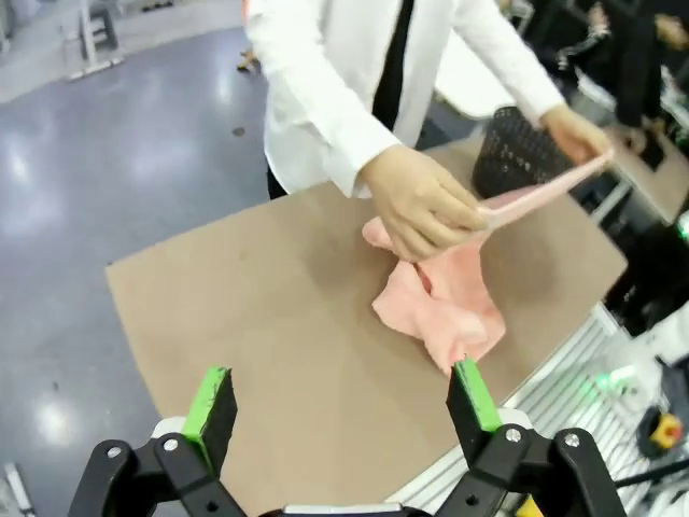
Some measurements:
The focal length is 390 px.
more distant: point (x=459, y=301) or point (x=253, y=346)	point (x=459, y=301)
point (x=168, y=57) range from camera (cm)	255.2
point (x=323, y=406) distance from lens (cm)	59.7
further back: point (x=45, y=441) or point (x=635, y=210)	point (x=635, y=210)
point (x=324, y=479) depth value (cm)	53.3
